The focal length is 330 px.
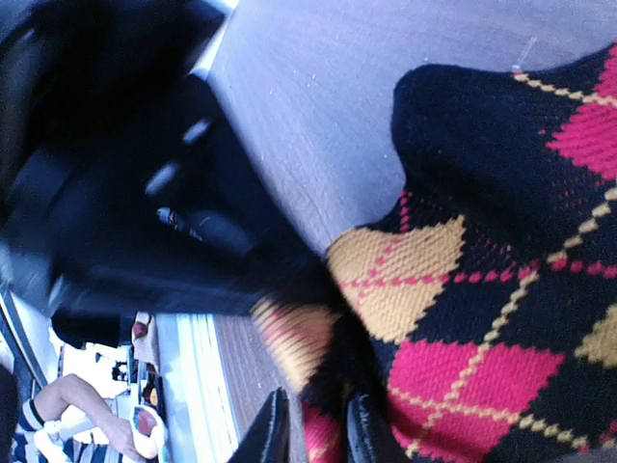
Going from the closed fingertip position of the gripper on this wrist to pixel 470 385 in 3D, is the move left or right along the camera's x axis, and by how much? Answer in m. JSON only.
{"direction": "right", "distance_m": 0.032}

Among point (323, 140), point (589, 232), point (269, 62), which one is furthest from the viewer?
point (269, 62)

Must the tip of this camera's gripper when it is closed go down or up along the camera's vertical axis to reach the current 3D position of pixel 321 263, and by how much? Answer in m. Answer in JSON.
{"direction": "up", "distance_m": 0.044}

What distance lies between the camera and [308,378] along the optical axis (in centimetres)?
8.1

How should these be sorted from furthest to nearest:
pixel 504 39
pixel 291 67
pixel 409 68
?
pixel 291 67 > pixel 409 68 > pixel 504 39

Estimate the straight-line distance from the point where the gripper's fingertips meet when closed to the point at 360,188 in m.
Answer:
0.075

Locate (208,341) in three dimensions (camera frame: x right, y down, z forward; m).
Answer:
(-0.089, 0.095, 0.257)

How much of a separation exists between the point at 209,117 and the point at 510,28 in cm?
8.6

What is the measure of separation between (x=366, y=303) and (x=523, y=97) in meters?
0.064

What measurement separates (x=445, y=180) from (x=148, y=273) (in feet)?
0.237

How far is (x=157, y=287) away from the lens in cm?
6.6

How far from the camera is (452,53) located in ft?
0.276

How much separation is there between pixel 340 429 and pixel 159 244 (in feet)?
0.212

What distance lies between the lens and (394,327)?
75 millimetres

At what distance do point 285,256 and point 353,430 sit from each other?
0.161ft

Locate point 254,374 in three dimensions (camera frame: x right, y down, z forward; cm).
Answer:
(-3.3, 8.3, 17.3)

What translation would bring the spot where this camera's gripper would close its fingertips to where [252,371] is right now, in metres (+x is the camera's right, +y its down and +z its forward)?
(-0.037, 0.029, 0.085)

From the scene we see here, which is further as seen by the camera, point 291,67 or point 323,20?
point 291,67

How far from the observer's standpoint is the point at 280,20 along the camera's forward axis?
21.6cm

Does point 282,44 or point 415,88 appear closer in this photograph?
point 415,88

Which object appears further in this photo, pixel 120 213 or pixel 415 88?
pixel 415 88

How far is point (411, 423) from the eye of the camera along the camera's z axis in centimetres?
7.0

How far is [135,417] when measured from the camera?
432 mm

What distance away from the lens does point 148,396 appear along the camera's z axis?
501 millimetres

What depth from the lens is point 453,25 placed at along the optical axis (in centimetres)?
8.4

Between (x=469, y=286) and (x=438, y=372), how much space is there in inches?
0.81

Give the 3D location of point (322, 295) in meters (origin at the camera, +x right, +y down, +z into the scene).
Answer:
(0.003, 0.019, 0.092)
